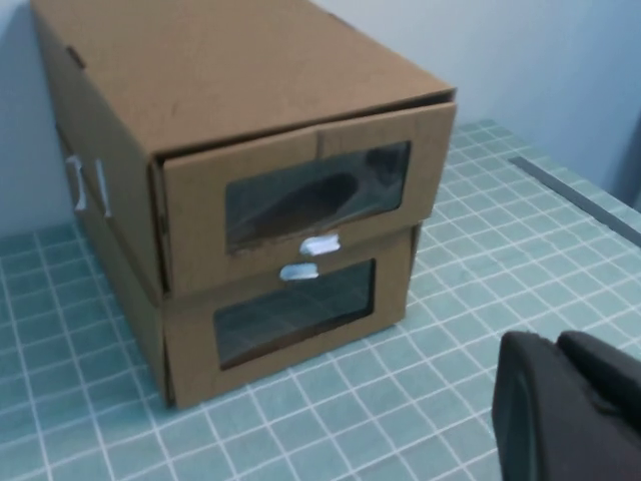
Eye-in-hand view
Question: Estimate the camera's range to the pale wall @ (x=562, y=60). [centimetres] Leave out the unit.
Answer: 103.7

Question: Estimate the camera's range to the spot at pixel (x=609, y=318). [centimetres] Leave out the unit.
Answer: 70.9

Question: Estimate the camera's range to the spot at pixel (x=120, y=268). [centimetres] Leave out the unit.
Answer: 58.6

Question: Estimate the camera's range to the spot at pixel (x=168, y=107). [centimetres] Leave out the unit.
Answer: 44.2

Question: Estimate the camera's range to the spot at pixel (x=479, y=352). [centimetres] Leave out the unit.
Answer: 65.2

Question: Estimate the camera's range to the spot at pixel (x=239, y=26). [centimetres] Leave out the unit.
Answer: 57.7

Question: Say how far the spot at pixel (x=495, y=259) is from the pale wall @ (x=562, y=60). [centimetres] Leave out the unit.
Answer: 46.2

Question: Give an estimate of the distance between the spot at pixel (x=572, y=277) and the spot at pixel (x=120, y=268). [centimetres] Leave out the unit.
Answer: 53.6

